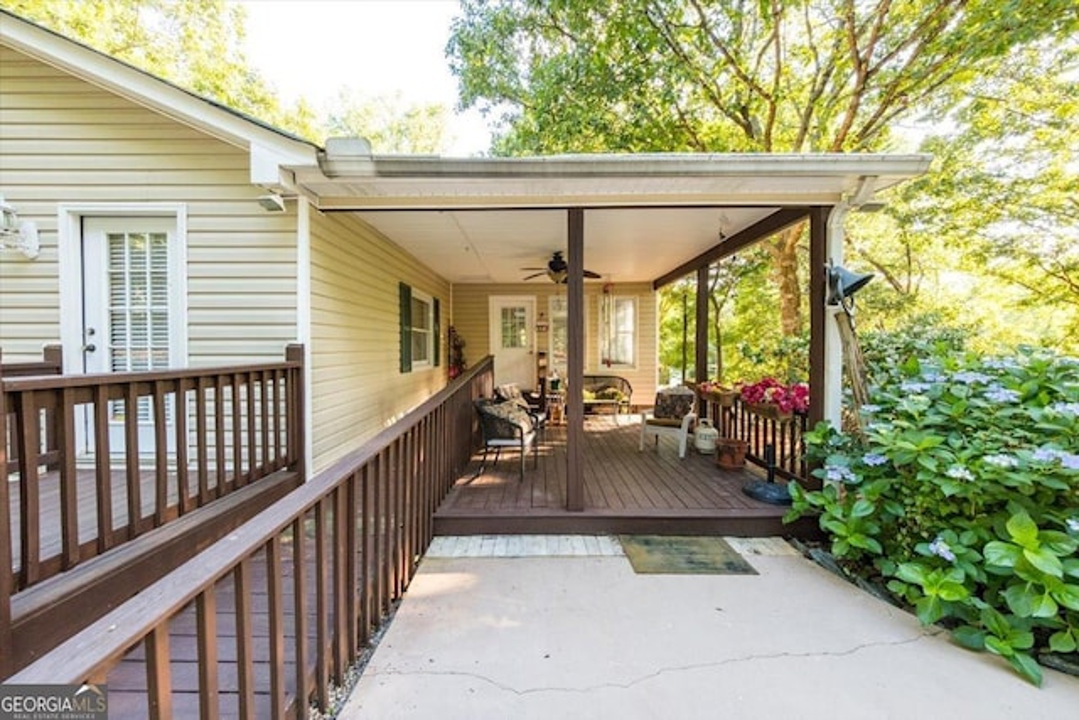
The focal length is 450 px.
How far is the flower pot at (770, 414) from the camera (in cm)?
392.3
